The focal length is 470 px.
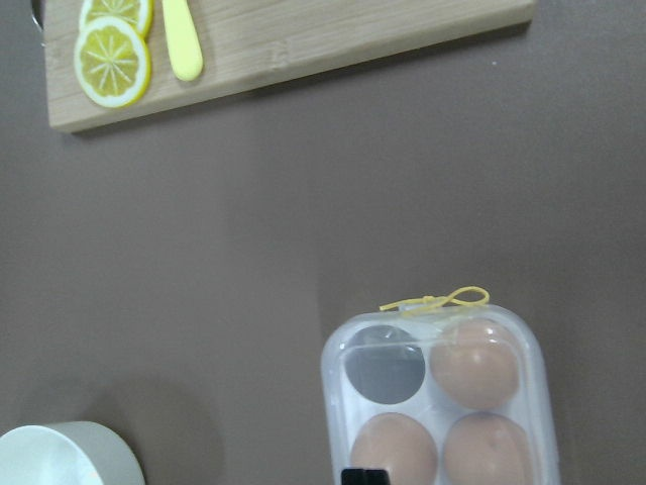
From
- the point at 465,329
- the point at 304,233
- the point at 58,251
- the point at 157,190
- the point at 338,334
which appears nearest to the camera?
the point at 465,329

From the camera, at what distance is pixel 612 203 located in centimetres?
24.1

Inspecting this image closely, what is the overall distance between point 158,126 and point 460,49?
0.684ft

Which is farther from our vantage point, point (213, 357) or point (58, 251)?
point (58, 251)

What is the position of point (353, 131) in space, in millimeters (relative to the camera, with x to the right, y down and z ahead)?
(18, -67, 286)

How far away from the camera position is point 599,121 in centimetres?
24.3

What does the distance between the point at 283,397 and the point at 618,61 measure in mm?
269

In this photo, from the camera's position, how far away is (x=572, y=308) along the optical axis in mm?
245

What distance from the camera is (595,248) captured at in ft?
0.796

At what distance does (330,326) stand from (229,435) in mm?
103

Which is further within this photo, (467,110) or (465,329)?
(467,110)

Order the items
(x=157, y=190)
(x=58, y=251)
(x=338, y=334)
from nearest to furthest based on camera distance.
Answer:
(x=338, y=334) → (x=157, y=190) → (x=58, y=251)

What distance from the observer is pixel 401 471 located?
22.4cm

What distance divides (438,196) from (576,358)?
0.112m

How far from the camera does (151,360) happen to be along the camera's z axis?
329 mm

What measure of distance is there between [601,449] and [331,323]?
157 mm

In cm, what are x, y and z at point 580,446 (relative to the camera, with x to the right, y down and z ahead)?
(13.4, 10.7, 24.2)

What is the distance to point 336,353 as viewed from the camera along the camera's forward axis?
0.821 ft

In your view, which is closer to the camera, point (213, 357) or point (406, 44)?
point (406, 44)

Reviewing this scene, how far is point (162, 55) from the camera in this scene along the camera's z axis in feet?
1.021

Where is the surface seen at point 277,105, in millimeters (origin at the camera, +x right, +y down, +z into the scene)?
(-31, -88, 303)

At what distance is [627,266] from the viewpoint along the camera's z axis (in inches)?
9.36

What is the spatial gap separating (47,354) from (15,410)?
58 mm
